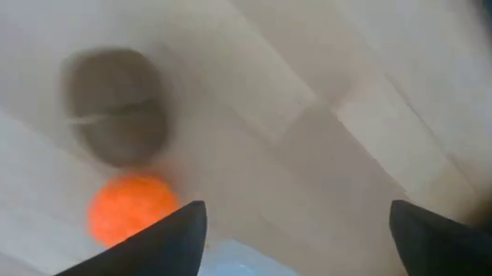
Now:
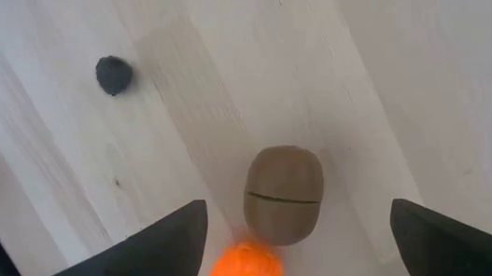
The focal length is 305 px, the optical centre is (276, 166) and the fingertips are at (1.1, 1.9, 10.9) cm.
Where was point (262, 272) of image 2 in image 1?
[140, 200]
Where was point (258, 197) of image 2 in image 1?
[84, 121]
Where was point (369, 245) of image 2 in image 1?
[249, 127]
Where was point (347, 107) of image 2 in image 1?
out of view
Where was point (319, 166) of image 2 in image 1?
[146, 61]
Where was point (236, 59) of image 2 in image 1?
out of view
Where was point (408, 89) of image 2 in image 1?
out of view
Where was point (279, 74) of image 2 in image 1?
out of view
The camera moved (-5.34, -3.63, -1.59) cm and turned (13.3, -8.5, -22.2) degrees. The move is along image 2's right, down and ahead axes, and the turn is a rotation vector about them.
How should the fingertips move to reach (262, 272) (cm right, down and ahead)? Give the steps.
In image 1: (140, 200)
Lens distortion: small
Corrected for the turn = (140, 200) rotated by (-13.3, 8.5, 22.2) degrees = (171, 224)
Disparity in x = 171 - 262 = -91 px
Pixels from centre = 171 - 276 = -105 px
Depth = (focal length * move right - pixels from centre * move ahead) / disparity = (305 * (-5.34) - (-105) * (-1.59)) / (-91) = (-1628.7 - 166.95) / (-91) = -1795.65 / (-91) = 19.7 cm
Right of the camera = (x - centre x) * depth / focal length = (262 - 276) * 19.7 / 305 = -0.9 cm
Down from the camera = (y - centre y) * depth / focal length = (272 - 166) * 19.7 / 305 = 6.8 cm
From the fingertips = (right, down, depth) - fingertips = (-0.9, 6.8, 19.7) - (1.1, 1.9, 10.9) = (-2.0, 4.9, 8.8) cm
Would the fingertips close on that exact spot? no
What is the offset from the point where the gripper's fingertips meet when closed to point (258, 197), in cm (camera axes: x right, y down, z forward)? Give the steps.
In image 1: (84, 121)
Lens distortion: small
Corrected for the turn = (84, 121) rotated by (-13.3, 8.5, 22.2) degrees = (160, 137)
Disparity in x = 160 - 258 = -98 px
Pixels from centre = 160 - 276 = -116 px
Depth = (focal length * move right - pixels from centre * move ahead) / disparity = (305 * (-5.34) - (-116) * (-1.59)) / (-98) = (-1628.7 - 184.44) / (-98) = -1813.14 / (-98) = 18.5 cm
Right of the camera = (x - centre x) * depth / focal length = (258 - 276) * 18.5 / 305 = -1.1 cm
Down from the camera = (y - centre y) * depth / focal length = (197 - 166) * 18.5 / 305 = 1.9 cm
From the fingertips = (right, down, depth) - fingertips = (-1.1, 1.9, 18.5) - (1.1, 1.9, 10.9) = (-2.2, 0.0, 7.6) cm
Would the fingertips close on that exact spot? no
